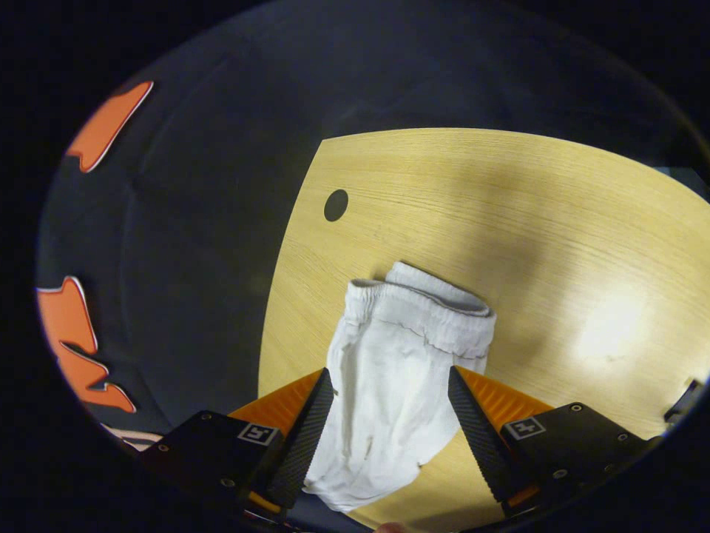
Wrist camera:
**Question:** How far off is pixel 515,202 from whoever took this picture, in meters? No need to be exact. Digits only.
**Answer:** 0.20

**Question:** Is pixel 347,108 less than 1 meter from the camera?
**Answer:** Yes.

